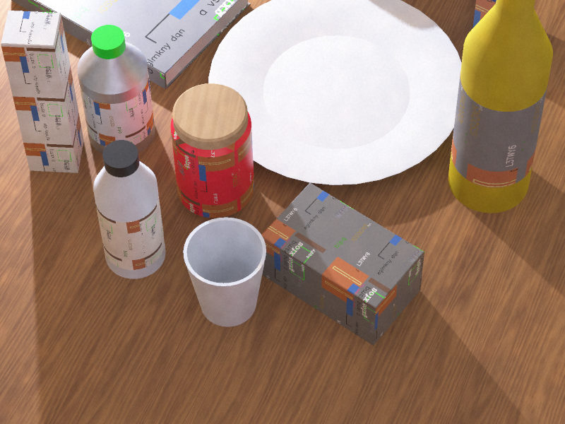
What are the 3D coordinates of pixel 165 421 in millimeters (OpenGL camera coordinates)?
(-100, -179, -1409)

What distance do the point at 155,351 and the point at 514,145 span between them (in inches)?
14.37

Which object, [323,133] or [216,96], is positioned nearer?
[216,96]

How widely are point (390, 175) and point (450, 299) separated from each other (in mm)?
136

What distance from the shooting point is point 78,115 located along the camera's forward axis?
5.075ft

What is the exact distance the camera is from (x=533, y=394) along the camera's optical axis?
1.420 meters

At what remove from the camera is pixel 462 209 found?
1534mm

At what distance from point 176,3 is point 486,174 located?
1.250ft

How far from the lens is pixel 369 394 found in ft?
4.663

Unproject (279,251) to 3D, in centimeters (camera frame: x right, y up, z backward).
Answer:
(-0.3, -3.4, -144.0)

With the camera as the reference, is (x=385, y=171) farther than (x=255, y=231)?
Yes

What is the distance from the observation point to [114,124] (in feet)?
5.023

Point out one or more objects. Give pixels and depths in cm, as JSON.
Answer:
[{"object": "bottle", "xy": [129, 213], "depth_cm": 141.0}, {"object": "box", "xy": [43, 90], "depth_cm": 146.5}]

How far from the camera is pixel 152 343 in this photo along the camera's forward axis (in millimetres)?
1454

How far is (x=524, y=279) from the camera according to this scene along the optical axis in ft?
4.882

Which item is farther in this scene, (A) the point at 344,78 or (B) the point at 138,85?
(A) the point at 344,78

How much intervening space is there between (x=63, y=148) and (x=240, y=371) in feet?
0.908

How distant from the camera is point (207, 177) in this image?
1.473m
